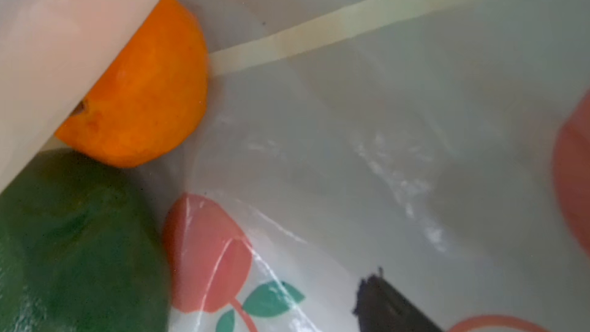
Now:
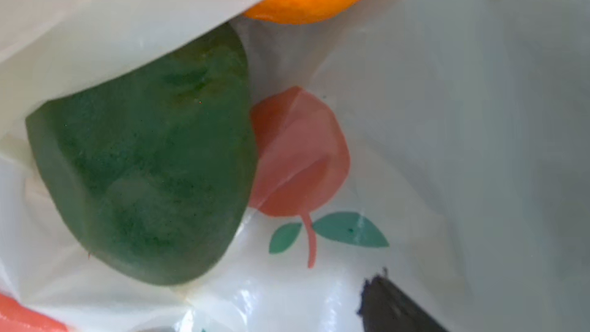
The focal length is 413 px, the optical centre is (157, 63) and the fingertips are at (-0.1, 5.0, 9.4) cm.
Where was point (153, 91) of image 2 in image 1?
[39, 249]
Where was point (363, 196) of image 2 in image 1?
[270, 263]
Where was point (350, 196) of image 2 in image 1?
[261, 269]
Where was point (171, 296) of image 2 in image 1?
out of view
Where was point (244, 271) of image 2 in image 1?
out of view
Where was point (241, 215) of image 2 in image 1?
[163, 324]
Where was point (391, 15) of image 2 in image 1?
[230, 108]
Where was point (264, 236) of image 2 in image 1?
out of view
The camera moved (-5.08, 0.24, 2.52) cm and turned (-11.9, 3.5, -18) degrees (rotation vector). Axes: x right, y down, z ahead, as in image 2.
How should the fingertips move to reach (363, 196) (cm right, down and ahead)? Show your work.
In image 1: (270, 263)
Lens distortion: small
With the camera's turn undone = (270, 263) rotated by (11.9, -3.5, 18) degrees = (187, 184)
Shift in x = 187 - 363 = -176 px
Pixels from centre = 187 - 157 = 30 px
Depth = (focal length * move right - pixels from centre * move ahead) / shift = (413 * (-5.08) - 30 * 2.52) / (-176) = (-2098.04 - 75.6) / (-176) = -2173.64 / (-176) = 12.4 cm
Right of the camera ~ 6.2 cm
Down from the camera ~ 3.7 cm
Offset = (right, down, depth) - fingertips = (6.2, 3.7, 12.4) - (-0.1, 5.0, 9.4) = (6.3, -1.3, 3.0) cm
Between the fingers? no
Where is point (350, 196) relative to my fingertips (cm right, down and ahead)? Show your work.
In image 1: (261, 269)
Lens distortion: small
With the camera's turn undone = (261, 269) rotated by (11.9, -3.5, 18) degrees = (178, 186)
Shift in x = 178 - 350 = -172 px
Pixels from centre = 178 - 157 = 21 px
Depth = (focal length * move right - pixels from centre * move ahead) / shift = (413 * (-5.08) - 21 * 2.52) / (-172) = (-2098.04 - 52.92) / (-172) = -2150.96 / (-172) = 12.5 cm
Right of the camera ~ 5.9 cm
Down from the camera ~ 3.8 cm
Offset = (right, down, depth) - fingertips = (5.9, 3.8, 12.5) - (-0.1, 5.0, 9.4) = (6.0, -1.2, 3.1) cm
Between the fingers? no
